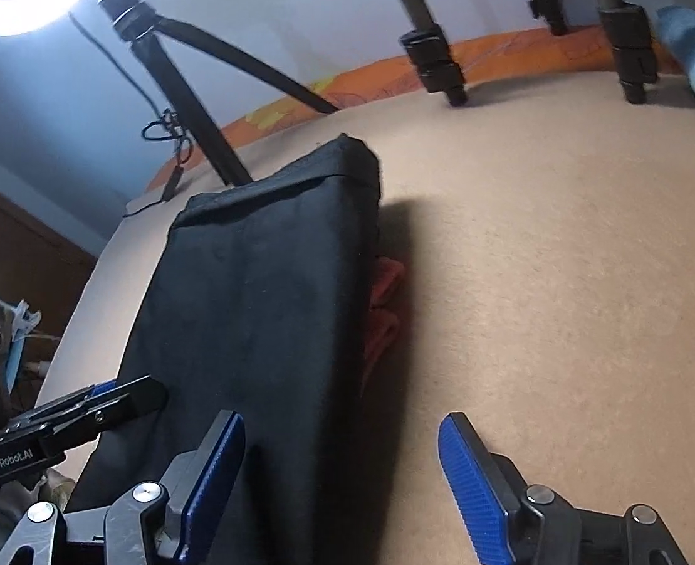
Prompt: Which of the spot at pixel column 422, row 19 or the spot at pixel column 185, row 482 is the shorter distance from the camera?
Response: The spot at pixel column 185, row 482.

Prompt: What depth does the camera see the spot at pixel column 470, row 303 at?
Response: About 13.0 cm.

Prompt: Camera distance of the spot at pixel column 417, row 5?
Response: About 16.3 cm.

